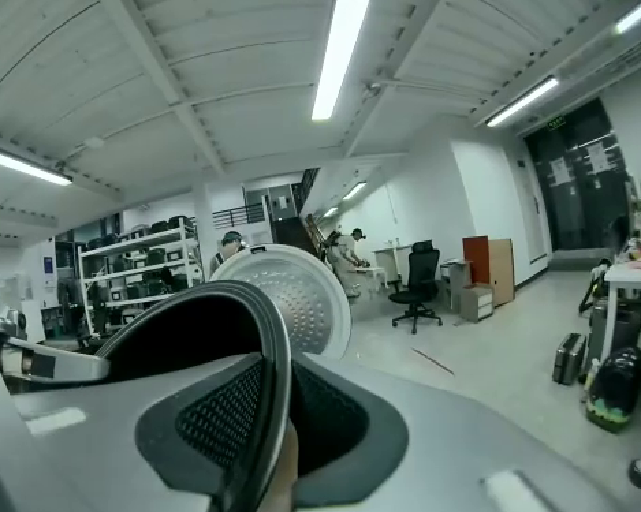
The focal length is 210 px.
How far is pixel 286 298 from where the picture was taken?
1.154 feet

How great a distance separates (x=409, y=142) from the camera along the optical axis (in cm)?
339.1

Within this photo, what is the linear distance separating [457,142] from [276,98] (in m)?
2.591

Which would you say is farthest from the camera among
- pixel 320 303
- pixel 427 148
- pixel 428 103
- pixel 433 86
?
pixel 427 148

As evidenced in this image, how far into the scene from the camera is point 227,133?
7.053 ft

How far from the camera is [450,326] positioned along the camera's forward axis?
2.350 meters

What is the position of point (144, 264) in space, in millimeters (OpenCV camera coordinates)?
(-2529, 131, 2325)

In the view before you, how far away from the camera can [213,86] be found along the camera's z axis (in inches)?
54.88

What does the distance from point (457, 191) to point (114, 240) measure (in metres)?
5.176

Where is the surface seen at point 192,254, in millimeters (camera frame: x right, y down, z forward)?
(-1762, -16, 2499)

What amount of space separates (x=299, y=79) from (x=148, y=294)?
10.591ft

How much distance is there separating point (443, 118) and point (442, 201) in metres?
1.264

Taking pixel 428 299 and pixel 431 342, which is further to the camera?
pixel 428 299

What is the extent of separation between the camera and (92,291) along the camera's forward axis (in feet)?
6.708

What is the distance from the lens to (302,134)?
266.7 cm

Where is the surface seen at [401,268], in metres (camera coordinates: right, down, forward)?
(1.582, 0.239, 4.029)

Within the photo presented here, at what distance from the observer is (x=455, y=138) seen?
8.644 feet

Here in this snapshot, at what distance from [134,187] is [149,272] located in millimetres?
1554

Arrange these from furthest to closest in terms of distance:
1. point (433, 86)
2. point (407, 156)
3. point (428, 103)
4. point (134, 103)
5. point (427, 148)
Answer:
point (407, 156) > point (427, 148) > point (428, 103) > point (433, 86) > point (134, 103)

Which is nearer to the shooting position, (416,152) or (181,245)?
(181,245)

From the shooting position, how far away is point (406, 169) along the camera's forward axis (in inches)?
143.64

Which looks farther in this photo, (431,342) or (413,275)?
(413,275)

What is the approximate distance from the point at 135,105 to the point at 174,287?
215.7cm
